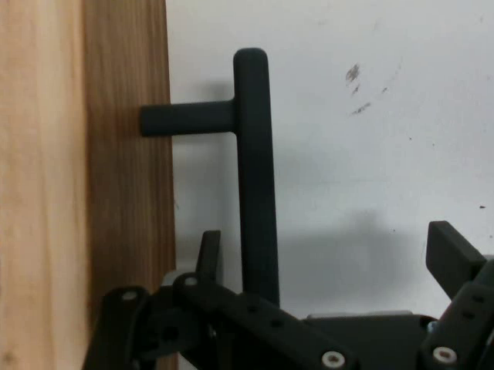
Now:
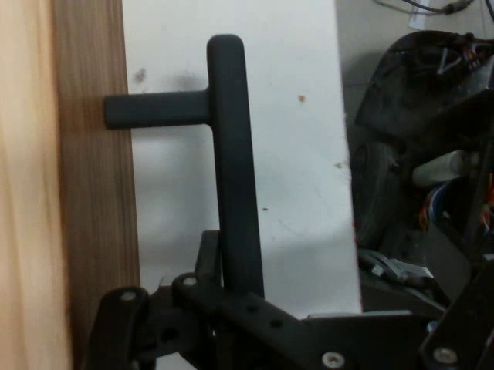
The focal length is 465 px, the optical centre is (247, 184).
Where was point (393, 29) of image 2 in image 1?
out of view
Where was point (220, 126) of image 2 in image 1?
moved
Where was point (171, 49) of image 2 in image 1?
[386, 49]
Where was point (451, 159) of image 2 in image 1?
out of view
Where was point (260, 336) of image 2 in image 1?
on the gripper
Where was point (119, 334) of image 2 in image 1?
on the gripper
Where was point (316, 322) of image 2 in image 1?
on the gripper
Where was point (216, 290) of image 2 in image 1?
on the gripper
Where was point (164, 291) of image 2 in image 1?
on the gripper
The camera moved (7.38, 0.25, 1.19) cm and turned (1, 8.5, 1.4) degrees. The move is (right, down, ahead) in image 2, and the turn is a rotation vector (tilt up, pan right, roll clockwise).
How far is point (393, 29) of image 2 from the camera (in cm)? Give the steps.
Same point in image 1: out of view, so can't triangulate
Estimated depth: about 81.4 cm
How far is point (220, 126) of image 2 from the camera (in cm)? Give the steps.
Same point in image 1: it moved, so can't triangulate
Estimated depth: about 17.4 cm
